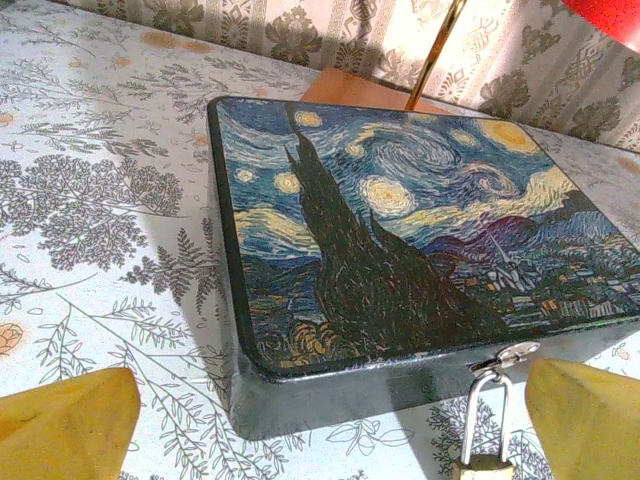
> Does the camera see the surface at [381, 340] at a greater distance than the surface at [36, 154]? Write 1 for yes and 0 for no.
0
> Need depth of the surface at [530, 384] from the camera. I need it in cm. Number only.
9.1
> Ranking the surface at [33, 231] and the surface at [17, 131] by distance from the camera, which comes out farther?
surface at [17, 131]
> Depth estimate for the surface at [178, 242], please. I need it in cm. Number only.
26.2
